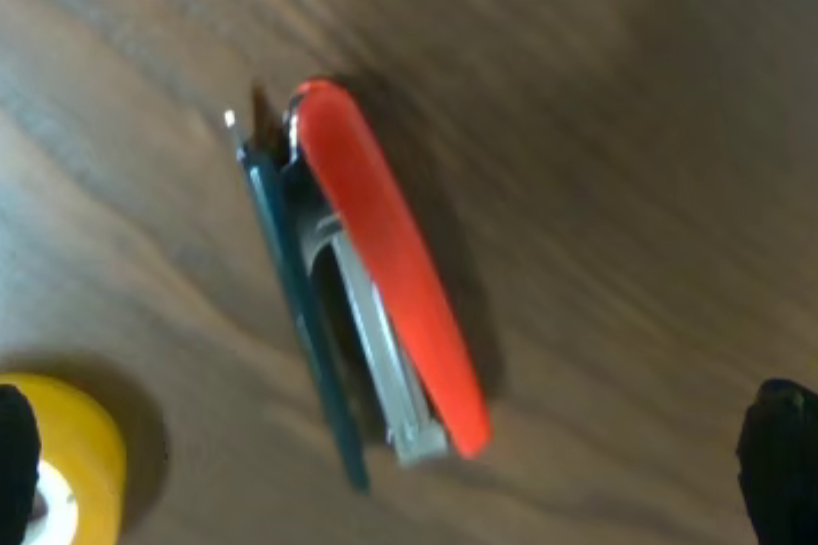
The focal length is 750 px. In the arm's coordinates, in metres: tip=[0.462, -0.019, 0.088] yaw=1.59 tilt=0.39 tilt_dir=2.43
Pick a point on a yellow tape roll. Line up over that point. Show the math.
Yellow tape roll: pixel (70, 541)
Going straight down, the gripper lands at: (281, 269)
Offset right in the image ≈ -0.051 m
Offset up in the image ≈ -0.062 m
Image right, in the arm's axes = (cos(yaw), sin(yaw)) = (cos(1.59), sin(1.59)) = (-0.019, 1.000)
Image up, in the arm's axes = (-sin(yaw), cos(yaw)) = (-1.000, -0.019)
Move = offset right × image right + offset up × image up = -0.051 × (-0.019, 1.000) + (-0.062) × (-1.000, -0.019) = (0.063, -0.050) m
Target = tip + move = (0.462, -0.019) + (0.063, -0.050) = (0.525, -0.069) m
Distance to move = √(0.063² + (-0.050)²) = 0.080 m
Lined up already (within 0.02 m)? 0.080 ≥ 0.02, so no
